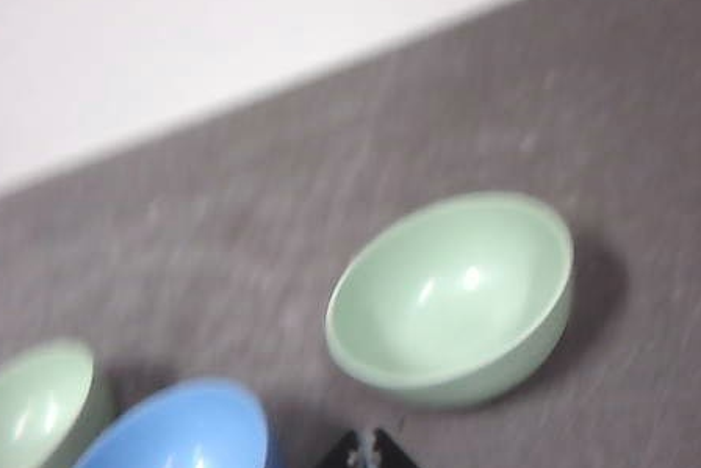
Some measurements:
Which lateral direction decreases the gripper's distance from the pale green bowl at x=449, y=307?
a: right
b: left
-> a
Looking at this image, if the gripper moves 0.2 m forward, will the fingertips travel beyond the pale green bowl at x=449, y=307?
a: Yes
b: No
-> b
